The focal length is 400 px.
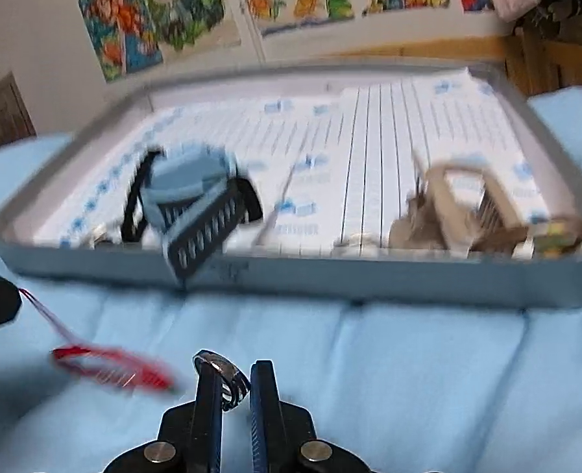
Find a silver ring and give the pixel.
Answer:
[222,372]

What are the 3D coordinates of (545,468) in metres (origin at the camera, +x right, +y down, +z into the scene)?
(0.075, 0.060, 0.080)

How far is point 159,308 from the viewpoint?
0.620 feet

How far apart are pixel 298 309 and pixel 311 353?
2.3cm

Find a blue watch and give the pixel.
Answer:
[190, 198]

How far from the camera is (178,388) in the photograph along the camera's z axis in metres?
0.151

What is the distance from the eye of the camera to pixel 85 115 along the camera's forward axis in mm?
1253

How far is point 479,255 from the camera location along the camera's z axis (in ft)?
0.457

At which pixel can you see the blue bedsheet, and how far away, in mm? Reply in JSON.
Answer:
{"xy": [485, 418], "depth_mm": 107}

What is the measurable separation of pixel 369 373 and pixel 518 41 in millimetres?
963

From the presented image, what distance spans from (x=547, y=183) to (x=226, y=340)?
18.8 cm

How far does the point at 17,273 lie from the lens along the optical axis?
22.8 centimetres

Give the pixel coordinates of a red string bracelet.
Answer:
(112, 363)

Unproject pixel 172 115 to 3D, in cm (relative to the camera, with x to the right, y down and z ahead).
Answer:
(-11.4, -12.2, 37.2)

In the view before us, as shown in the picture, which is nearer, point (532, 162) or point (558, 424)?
point (558, 424)

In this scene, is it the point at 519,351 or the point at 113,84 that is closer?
the point at 519,351

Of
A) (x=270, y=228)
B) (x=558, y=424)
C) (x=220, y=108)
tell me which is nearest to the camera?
(x=558, y=424)

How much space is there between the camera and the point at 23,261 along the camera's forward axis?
0.700ft

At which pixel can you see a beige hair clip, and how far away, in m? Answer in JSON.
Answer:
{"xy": [459, 211], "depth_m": 0.159}

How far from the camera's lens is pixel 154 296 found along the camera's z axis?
0.641 feet

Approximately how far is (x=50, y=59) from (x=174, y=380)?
147.3 cm

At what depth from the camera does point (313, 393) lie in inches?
5.28
